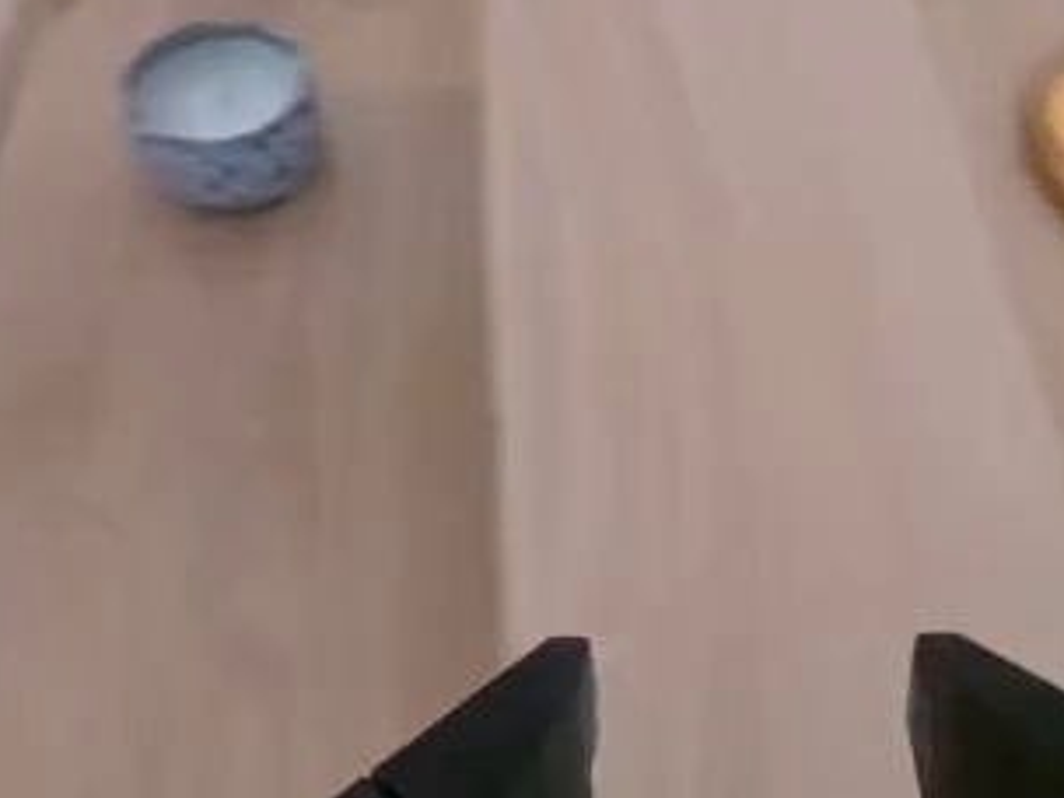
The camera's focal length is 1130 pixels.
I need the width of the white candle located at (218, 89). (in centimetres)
Around 5.3 cm across.
